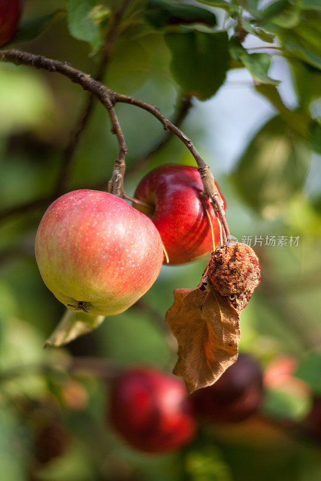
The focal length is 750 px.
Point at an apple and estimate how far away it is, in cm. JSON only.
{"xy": [97, 252], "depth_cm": 37.0}
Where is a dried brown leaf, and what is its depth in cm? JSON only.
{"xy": [203, 335], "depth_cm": 39.1}
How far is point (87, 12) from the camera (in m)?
0.45
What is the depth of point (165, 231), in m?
0.41
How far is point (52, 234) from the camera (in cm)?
37.2
